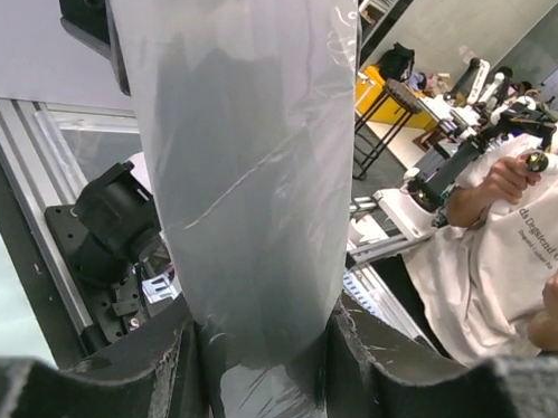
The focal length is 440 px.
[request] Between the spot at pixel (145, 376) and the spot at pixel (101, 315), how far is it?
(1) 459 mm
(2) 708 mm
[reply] (1)
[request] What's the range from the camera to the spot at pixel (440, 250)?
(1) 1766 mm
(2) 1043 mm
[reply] (2)
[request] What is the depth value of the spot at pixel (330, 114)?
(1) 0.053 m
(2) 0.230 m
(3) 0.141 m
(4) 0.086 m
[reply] (4)
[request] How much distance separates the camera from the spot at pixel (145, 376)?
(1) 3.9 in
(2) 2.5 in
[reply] (2)
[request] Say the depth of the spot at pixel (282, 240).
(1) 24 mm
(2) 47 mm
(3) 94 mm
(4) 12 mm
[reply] (3)
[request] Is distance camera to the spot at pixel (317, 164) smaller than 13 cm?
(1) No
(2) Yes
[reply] (2)
